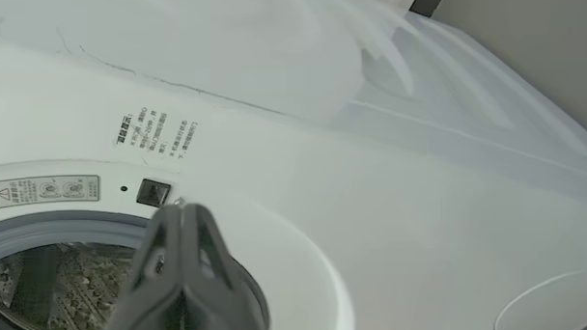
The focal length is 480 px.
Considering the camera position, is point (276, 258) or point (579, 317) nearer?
point (276, 258)

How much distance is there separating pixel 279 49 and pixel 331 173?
12.7cm

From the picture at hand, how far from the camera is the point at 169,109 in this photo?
0.29m

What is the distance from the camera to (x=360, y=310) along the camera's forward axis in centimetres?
44.6

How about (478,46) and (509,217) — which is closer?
(509,217)

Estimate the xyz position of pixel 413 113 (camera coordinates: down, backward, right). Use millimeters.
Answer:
(-41, -418, 93)

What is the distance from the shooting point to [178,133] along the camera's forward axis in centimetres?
29.9

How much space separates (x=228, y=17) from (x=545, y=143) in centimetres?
31.8

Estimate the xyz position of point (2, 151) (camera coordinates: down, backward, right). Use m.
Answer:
(-0.010, -0.277, -0.187)

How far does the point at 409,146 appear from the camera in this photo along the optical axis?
0.36m

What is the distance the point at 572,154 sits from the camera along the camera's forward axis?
514 millimetres

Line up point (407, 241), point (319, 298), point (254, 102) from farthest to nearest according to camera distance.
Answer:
point (319, 298)
point (407, 241)
point (254, 102)

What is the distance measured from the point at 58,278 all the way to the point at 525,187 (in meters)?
0.67

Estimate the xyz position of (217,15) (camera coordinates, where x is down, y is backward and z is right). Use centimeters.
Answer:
(-13.1, -42.0, -6.7)

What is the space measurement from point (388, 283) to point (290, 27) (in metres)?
0.26

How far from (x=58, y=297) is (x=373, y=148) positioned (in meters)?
0.59

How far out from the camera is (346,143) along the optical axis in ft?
1.10

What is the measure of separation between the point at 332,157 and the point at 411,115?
10.4 cm

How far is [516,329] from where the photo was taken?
1.680 feet

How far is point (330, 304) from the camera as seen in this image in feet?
1.52

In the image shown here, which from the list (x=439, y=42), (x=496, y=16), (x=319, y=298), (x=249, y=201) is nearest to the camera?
(x=249, y=201)

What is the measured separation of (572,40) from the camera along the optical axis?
0.69m

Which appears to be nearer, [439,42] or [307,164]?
[307,164]
